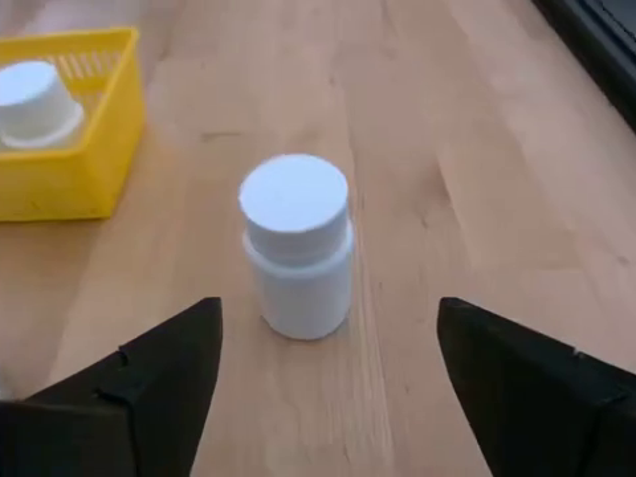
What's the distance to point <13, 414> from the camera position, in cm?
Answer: 3.6 cm
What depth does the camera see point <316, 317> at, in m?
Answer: 0.169 m
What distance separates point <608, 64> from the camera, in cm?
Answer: 27.9 cm
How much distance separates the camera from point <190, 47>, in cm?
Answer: 34.6 cm
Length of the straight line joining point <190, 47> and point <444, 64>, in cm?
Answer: 20.0 cm
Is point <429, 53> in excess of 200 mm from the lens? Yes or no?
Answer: yes
